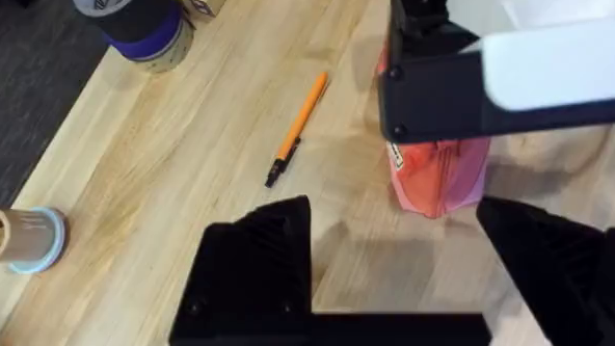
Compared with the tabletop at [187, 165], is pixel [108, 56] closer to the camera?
No
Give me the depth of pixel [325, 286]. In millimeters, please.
Approximately 374 millimeters
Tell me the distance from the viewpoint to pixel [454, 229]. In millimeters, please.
Approximately 361 millimeters
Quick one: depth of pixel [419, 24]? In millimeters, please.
Approximately 228 millimeters
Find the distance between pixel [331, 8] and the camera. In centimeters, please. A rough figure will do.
Approximately 46 centimeters
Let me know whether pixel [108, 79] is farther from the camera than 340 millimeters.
Yes
